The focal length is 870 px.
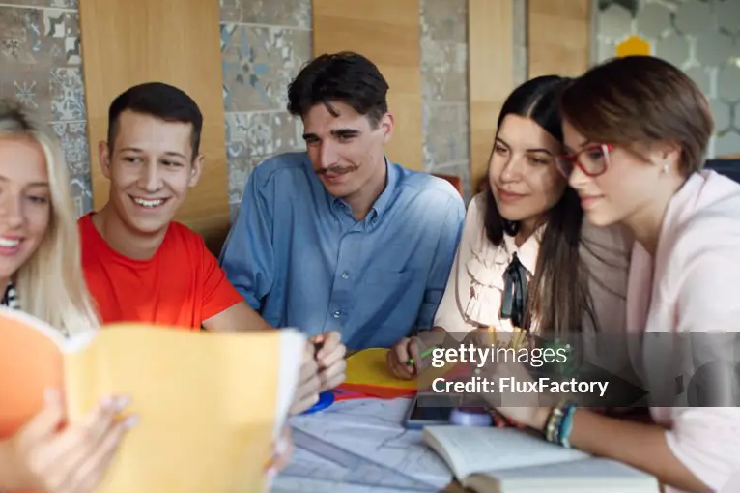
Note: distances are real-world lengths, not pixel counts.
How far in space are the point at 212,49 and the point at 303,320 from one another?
1289 mm

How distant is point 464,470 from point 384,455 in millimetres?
159

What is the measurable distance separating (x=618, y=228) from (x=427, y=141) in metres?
3.45

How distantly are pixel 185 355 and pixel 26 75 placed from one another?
2038mm

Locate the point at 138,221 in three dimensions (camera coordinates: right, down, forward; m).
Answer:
(-0.57, -0.06, 2.10)

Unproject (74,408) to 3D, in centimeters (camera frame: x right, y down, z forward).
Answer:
(-33, 18, 95)

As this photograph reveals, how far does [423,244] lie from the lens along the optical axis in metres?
2.81

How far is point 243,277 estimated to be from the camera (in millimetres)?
2802

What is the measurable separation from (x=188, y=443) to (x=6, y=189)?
24.4 inches

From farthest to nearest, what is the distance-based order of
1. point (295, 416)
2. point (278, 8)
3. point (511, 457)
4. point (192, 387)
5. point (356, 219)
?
point (278, 8) > point (356, 219) > point (295, 416) > point (511, 457) > point (192, 387)

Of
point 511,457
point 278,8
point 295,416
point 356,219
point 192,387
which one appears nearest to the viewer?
point 192,387

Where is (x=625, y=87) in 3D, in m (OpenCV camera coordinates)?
(0.45, -0.28, 1.57)

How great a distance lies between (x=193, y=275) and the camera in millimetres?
2238

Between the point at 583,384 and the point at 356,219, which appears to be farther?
the point at 356,219

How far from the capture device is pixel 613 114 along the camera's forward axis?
5.12 feet

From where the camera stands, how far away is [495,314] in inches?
83.2

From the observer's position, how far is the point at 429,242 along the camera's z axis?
2813mm

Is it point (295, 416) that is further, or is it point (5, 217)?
point (295, 416)

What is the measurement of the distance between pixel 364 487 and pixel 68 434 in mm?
532

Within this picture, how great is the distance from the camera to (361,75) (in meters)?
2.68

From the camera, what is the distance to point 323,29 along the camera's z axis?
14.0ft

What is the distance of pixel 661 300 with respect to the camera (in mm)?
1489

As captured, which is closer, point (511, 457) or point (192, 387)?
point (192, 387)
